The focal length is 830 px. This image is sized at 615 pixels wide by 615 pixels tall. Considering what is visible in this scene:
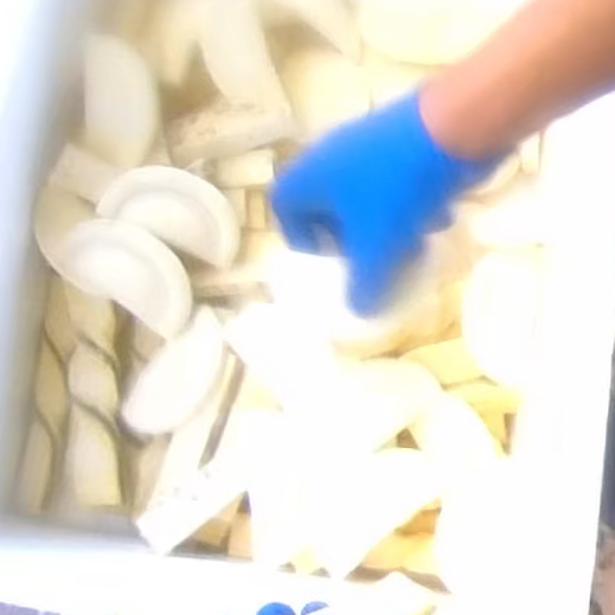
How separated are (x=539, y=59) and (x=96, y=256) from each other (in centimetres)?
27.6

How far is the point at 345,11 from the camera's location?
21.87 inches

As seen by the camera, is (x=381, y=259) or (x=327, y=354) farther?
(x=327, y=354)

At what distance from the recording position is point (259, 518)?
465 mm

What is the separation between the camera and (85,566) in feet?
1.39

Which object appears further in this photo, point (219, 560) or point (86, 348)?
point (86, 348)

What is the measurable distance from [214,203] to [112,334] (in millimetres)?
101

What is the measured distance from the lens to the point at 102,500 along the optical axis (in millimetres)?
506

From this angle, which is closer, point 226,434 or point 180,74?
point 226,434

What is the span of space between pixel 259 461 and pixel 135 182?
0.18 metres

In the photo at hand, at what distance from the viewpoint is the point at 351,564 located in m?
0.45

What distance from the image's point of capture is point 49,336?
0.53 meters

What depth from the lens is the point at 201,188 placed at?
49.9 centimetres

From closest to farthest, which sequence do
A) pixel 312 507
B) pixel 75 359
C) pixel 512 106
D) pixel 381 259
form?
pixel 512 106, pixel 381 259, pixel 312 507, pixel 75 359

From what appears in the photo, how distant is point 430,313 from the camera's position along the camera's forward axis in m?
0.52

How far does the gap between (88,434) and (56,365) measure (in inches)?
1.99

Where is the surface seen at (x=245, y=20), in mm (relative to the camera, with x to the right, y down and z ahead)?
(-41, -190, 538)

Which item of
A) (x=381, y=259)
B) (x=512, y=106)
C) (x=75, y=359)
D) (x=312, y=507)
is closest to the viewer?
(x=512, y=106)

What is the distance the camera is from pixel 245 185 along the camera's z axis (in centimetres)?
53.8

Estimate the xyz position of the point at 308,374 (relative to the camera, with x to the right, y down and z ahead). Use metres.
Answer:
(0.001, 0.040, 0.501)

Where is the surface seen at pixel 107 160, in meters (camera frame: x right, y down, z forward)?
(-0.121, -0.089, 0.502)

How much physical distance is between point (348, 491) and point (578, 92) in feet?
0.83

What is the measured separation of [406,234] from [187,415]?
182mm
